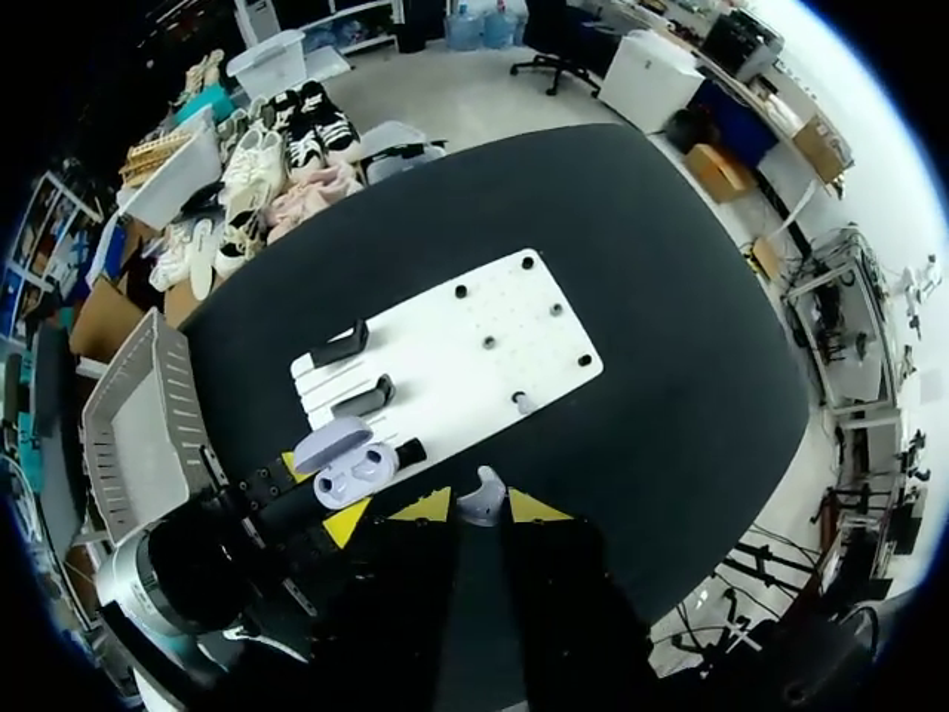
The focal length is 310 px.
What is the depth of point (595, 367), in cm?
31.6
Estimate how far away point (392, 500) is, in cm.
28.4
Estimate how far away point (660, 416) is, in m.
0.32
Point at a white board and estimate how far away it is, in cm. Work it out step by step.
Location: (455, 386)
Edges: (409, 299), (480, 441)
Size in the image = √((480 - 409)² + (441 - 299)²) = 159 px
Real size ≈ 16.1 cm
Depth = focal length × real size / size in the image = 310 × 16.1 / 159 = 31.4 cm
